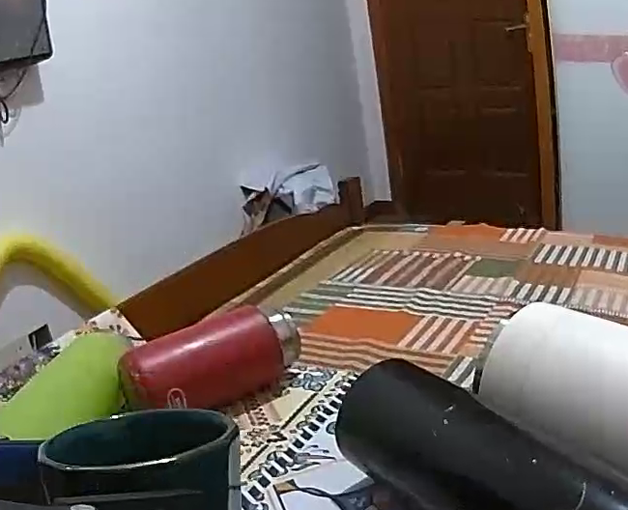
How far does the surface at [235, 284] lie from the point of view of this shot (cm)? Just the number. 115.2
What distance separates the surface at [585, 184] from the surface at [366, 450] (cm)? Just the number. 201.8
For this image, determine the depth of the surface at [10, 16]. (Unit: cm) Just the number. 123.3
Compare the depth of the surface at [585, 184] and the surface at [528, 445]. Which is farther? surface at [585, 184]
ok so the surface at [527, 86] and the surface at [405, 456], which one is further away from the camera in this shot surface at [527, 86]
